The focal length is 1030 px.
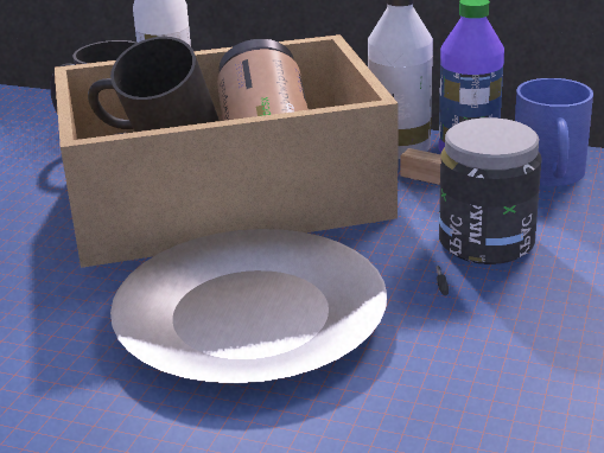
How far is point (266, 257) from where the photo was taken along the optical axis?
3.004ft

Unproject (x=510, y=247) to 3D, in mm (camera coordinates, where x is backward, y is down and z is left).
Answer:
(-894, 18, -183)

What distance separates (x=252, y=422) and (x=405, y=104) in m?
0.45

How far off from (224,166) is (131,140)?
8.7 centimetres

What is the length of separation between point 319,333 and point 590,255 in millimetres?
268

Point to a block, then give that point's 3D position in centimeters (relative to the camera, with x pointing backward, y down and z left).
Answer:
(420,166), at (-104.4, -6.1, -12.1)

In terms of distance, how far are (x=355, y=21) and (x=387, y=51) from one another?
486 millimetres

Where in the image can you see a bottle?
(470,69)

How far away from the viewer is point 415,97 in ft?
3.51

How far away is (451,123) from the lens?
1.08 meters

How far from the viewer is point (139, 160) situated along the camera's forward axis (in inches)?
35.26

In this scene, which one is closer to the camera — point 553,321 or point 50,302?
point 553,321

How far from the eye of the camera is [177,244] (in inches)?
36.33

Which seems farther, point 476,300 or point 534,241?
point 534,241

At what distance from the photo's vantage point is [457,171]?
872 mm

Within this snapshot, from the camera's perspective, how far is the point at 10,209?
1.04 m

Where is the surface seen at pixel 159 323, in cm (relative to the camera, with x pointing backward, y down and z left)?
(-83.6, 7.8, 11.5)

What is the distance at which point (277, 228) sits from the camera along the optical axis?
960 millimetres

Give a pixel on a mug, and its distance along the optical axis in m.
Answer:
(558,126), 0.980 m

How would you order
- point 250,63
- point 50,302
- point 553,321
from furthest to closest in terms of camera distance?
point 250,63, point 50,302, point 553,321
